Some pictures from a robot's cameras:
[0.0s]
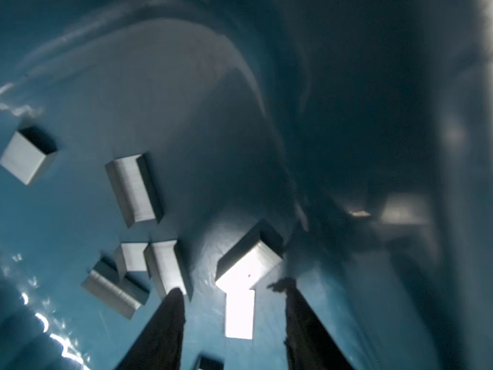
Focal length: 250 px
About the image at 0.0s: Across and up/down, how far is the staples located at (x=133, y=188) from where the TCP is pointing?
Jog 3.9 centimetres to the left and 3.5 centimetres up.

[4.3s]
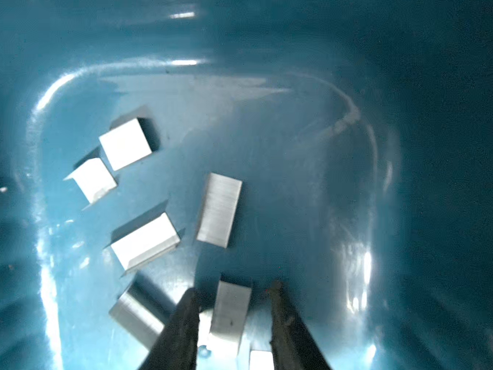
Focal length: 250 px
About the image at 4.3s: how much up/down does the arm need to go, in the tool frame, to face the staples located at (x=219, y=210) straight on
Estimate: 3.0 centimetres up.

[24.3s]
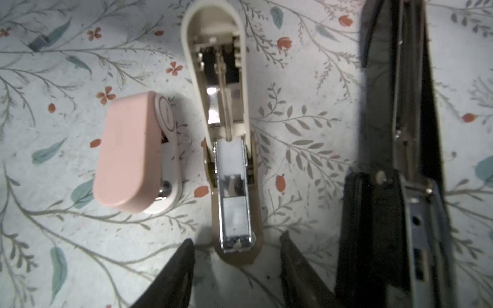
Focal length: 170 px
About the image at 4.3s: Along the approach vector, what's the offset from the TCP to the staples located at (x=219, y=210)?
The staples located at (x=219, y=210) are 1.4 centimetres ahead.

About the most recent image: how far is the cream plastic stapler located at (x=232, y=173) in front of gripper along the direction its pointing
1.4 centimetres from the fingertips.

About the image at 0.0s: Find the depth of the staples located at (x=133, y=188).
Roughly 9.8 centimetres from the viewpoint.

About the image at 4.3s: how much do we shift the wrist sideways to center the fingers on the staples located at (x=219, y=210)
0.5 centimetres to the left, roughly.

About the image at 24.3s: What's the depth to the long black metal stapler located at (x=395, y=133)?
8.5 centimetres.

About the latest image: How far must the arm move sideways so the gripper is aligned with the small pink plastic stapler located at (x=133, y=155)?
4.7 centimetres to the left.

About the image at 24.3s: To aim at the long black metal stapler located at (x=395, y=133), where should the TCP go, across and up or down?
It needs 7.9 centimetres to the right and 5.6 centimetres up.

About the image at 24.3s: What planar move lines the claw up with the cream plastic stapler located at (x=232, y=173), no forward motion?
Jog 0.2 centimetres to the left and 3.6 centimetres up.

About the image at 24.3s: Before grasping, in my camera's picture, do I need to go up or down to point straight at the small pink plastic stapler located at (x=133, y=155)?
Direction: up.

